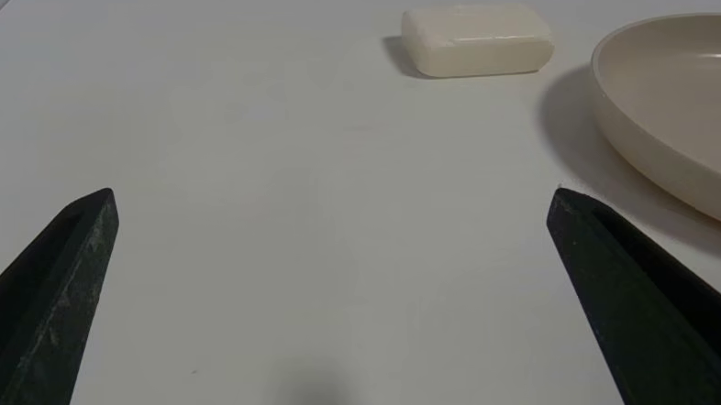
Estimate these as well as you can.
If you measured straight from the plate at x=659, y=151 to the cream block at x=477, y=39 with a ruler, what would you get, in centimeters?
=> 14.5 cm
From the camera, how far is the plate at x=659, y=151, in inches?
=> 11.9 in
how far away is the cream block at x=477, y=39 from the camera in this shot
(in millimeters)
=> 403 mm
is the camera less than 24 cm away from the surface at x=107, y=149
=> No
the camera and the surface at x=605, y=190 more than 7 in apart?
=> Yes
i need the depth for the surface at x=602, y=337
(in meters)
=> 0.120 m
